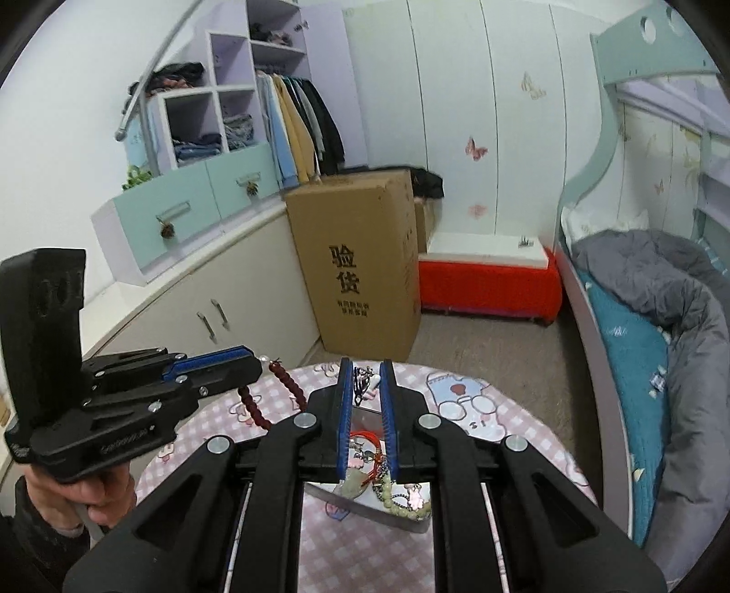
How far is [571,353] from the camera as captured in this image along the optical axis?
3.720 feet

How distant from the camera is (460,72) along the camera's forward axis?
105.4cm

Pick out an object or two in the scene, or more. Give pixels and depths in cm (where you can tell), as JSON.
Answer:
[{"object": "tray", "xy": [413, 525], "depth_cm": 17.5}, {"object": "tall cardboard box", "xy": [361, 265], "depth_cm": 110.4}, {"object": "red bench", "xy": [488, 283], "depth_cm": 130.2}, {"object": "red cord", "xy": [366, 435]}]

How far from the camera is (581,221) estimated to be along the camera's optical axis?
113.0 cm

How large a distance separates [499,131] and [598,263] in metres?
0.837

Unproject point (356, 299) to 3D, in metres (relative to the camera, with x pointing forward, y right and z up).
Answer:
(1.212, -0.032, -0.011)

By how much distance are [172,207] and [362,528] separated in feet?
3.111

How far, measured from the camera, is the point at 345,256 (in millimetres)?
1102

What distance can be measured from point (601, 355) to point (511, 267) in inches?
25.83

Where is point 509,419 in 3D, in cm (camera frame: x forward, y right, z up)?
(27.6, 17.0, -14.3)

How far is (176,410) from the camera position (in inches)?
3.91

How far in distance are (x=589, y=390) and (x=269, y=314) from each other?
1.460m

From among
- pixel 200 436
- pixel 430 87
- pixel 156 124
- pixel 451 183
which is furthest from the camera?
pixel 451 183

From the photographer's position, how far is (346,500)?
0.618 feet

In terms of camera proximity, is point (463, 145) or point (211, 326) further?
point (463, 145)

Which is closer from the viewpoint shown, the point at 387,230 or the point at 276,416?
the point at 276,416

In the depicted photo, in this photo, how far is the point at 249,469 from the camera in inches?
2.42

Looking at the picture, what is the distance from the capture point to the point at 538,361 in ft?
3.795
